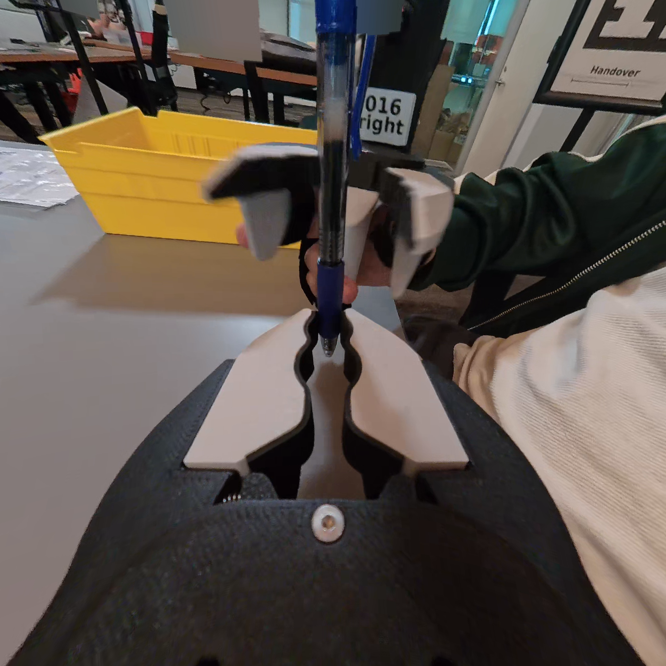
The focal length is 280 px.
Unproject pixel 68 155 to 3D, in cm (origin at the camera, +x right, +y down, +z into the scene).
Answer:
(-26.7, -17.9, 28.2)

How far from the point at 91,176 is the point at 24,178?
26.8 cm

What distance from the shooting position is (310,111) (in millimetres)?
3928

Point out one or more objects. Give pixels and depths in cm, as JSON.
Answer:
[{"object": "yellow bin", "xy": [162, 173], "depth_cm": 29.8}, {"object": "blue pen", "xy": [331, 180], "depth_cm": 9.0}, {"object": "green sleeve", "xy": [522, 216], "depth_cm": 29.9}, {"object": "grey table", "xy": [108, 342], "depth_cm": 23.6}]

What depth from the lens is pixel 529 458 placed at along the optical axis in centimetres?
19.4

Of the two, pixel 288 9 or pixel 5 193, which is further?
pixel 288 9

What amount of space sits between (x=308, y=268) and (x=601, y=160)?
0.341 m

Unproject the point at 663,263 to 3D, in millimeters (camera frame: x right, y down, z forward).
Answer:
(296, -62, 250)

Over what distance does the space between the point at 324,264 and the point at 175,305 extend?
0.749 feet

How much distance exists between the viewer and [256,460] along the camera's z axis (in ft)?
0.212

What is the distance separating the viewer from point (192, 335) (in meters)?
0.252

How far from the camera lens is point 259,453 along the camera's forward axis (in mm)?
66

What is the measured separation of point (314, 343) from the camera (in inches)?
4.60

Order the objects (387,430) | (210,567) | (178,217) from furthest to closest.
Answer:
(178,217)
(387,430)
(210,567)

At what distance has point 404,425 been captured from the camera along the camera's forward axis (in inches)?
2.85

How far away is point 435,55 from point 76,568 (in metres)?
0.251

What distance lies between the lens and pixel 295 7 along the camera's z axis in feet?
15.983

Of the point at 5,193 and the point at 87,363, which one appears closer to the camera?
the point at 87,363
